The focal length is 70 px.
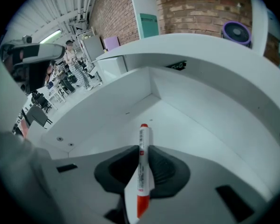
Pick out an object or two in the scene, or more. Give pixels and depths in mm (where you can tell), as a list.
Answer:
- open white drawer (191,129): 110 mm
- red-and-white marker (143,162)

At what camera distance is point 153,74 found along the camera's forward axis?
144 millimetres

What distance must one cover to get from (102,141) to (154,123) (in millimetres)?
108

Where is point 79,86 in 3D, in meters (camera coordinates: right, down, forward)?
(-2.473, -1.001, 2.352)

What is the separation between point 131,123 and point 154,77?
11.2 cm

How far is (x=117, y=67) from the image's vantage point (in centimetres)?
14.5

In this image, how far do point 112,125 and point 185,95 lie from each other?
6.08 inches

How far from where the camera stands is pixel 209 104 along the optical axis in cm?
7.9

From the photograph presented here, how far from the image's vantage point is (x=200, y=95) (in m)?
0.085

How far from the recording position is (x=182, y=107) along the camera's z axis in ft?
0.417

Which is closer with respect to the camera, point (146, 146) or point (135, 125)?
point (146, 146)

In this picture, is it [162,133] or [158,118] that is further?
[158,118]

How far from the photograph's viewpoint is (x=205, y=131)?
0.099 meters

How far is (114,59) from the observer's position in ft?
0.435

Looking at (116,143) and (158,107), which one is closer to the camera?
(116,143)

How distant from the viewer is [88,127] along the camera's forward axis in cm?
12.9

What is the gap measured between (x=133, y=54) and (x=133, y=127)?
0.490ft

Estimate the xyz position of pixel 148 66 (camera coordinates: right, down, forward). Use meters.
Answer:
(0.017, -0.101, 0.140)
